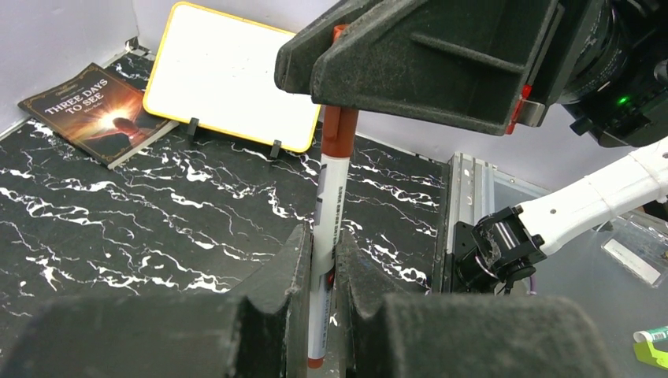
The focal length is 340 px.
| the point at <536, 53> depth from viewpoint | 121 millimetres. |
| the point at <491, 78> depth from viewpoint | 123 millimetres. |
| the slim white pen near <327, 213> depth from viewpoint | 125 millimetres. |
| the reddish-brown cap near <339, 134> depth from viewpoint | 112 millimetres. |
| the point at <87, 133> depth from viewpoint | 549 millimetres. |
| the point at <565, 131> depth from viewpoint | 626 millimetres. |
